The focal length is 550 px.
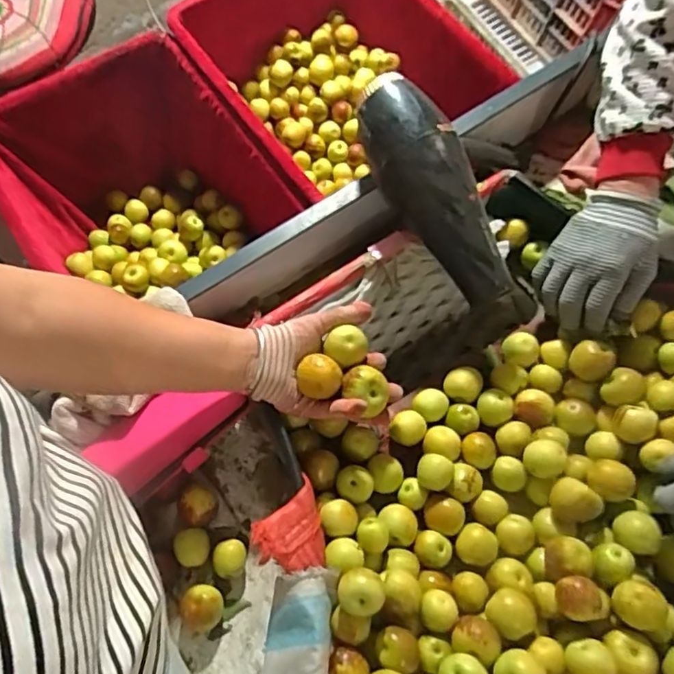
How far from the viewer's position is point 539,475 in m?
0.54

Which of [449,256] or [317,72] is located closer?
[449,256]

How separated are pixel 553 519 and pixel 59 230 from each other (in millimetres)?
846

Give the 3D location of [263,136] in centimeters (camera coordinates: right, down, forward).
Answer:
(-10.2, -26.8, 75.5)

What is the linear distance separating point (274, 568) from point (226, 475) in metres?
0.11

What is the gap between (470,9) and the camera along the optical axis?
129.6 cm

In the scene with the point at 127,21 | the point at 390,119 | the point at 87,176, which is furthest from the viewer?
the point at 127,21

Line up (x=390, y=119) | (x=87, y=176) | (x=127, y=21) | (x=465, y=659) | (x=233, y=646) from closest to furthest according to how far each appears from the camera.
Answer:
(x=465, y=659), (x=233, y=646), (x=390, y=119), (x=87, y=176), (x=127, y=21)

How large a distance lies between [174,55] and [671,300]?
73.8 centimetres

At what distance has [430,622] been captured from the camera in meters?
0.47

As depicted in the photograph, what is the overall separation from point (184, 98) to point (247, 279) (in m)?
0.39

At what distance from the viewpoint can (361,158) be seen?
955 millimetres

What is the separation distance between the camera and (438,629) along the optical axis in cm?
46.3

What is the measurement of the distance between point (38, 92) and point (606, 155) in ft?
2.49

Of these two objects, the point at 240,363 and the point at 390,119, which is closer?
the point at 240,363

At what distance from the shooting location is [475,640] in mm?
442

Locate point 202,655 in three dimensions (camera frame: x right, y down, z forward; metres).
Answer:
(-0.128, 0.303, 0.489)

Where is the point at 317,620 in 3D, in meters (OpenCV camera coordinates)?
(-0.017, 0.230, 0.429)

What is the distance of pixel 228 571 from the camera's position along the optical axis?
50.5 centimetres

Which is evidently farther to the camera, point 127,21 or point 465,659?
point 127,21

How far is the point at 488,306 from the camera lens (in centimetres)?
71.7

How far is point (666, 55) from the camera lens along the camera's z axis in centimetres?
56.5

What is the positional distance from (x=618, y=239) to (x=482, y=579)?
0.34 metres
